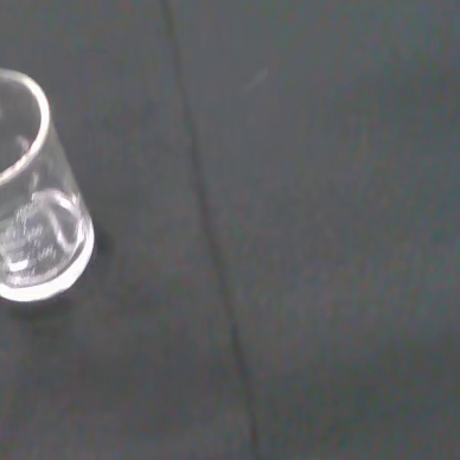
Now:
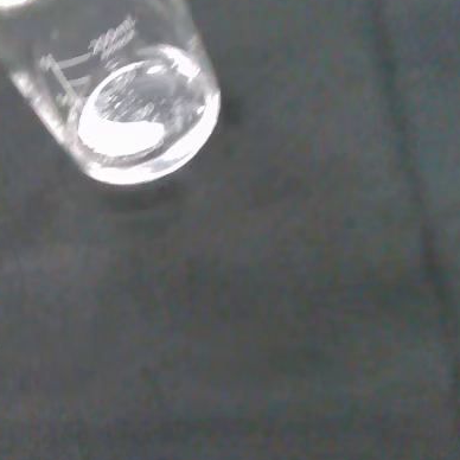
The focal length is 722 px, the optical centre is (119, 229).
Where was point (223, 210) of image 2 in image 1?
[100, 319]
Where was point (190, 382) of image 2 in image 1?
[85, 449]
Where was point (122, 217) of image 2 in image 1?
[25, 327]
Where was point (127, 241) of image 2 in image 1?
[31, 345]
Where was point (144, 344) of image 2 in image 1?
[49, 424]
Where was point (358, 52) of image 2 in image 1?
[187, 201]
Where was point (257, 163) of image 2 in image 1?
[123, 283]
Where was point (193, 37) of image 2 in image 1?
[75, 199]
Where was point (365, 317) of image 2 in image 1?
[200, 394]
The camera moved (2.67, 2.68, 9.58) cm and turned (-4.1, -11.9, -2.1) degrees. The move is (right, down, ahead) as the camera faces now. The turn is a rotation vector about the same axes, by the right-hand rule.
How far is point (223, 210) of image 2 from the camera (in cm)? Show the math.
In image 1: (100, 319)
Lens distortion: small
Without the rotation = (100, 319) rotated by (4.1, 11.9, 2.1) degrees = (249, 270)
Disparity in y = 270 - 210 = 60 px
Pixels from centre = 270 - 229 = 41 px
Depth = (focal length * move down - pixels from centre * move ahead) / disparity = (722 * 2.68 - 41 * 9.58) / 60 = (1934.96 - 392.78) / 60 = 1542.18 / 60 = 25.7 cm
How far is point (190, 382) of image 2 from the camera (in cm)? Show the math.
In image 1: (85, 449)
Lens distortion: small
Without the rotation = (85, 449) rotated by (4.1, 11.9, 2.1) degrees = (228, 397)
Disparity in x = 228 - 190 = 38 px
Pixels from centre = 228 - 119 = 109 px
Depth = (focal length * move right - pixels from centre * move ahead) / disparity = (722 * 2.67 - 109 * 9.58) / 38 = (1927.74 - 1044.22) / 38 = 883.52 / 38 = 23.3 cm
